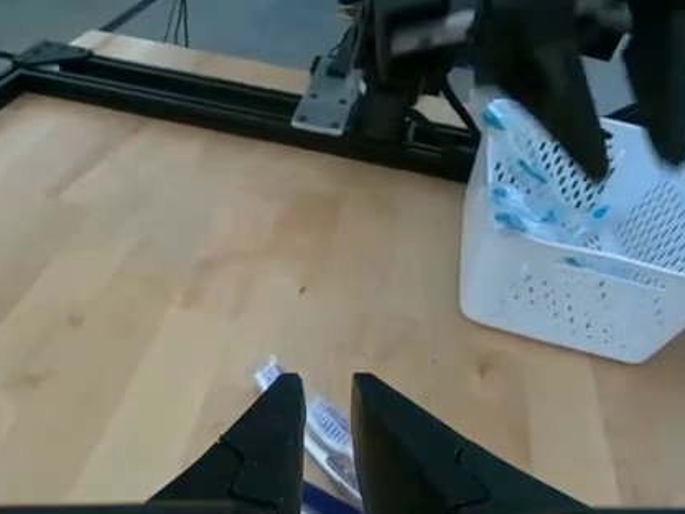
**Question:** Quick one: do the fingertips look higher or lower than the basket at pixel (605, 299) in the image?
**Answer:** lower

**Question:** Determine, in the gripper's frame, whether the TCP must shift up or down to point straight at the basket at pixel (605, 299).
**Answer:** down

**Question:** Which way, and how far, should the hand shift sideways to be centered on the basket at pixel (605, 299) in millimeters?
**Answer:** right by 187

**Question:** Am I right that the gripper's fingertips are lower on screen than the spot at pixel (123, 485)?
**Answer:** no

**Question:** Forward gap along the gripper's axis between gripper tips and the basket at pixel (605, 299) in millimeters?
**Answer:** 202

